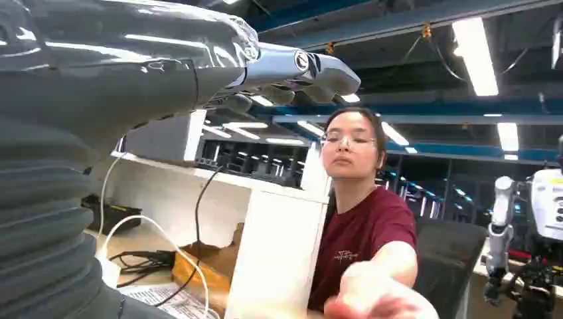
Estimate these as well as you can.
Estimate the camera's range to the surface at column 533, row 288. Roughly 1.58 m.
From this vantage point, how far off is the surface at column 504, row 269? Roughly 1.66 m.
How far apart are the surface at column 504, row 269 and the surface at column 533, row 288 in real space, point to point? Roughly 0.15 m.
